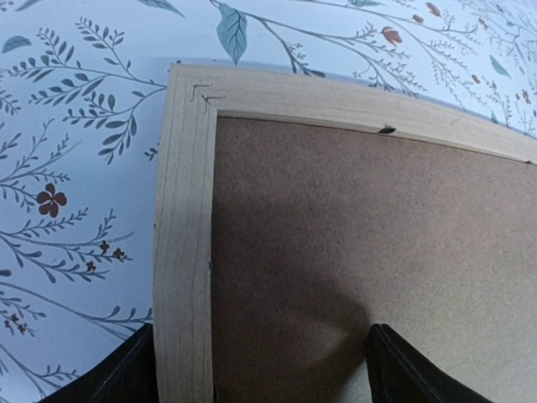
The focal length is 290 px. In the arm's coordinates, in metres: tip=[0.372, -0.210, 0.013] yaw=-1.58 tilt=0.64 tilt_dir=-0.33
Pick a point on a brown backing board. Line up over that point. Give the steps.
Brown backing board: pixel (346, 231)
Going straight down, the gripper lands at: (264, 339)
Offset right in the picture ≈ 0.032 m
Offset up in the picture ≈ 0.040 m
Picture right, in the arm's axes = (cos(yaw), sin(yaw)) = (cos(-1.58), sin(-1.58)) = (-0.009, -1.000)
Picture up, in the arm's axes = (-sin(yaw), cos(yaw)) = (1.000, -0.009)
Move = offset right * picture right + offset up * picture up = 0.032 * (-0.009, -1.000) + 0.040 * (1.000, -0.009) = (0.040, -0.032) m
New position = tip + move = (0.372, -0.210) + (0.040, -0.032) = (0.412, -0.242) m
Length of the move = sqrt(0.040^2 + (-0.032)^2) = 0.051 m
Lined up already (within 0.02 m)? 0.051 >= 0.02, so no
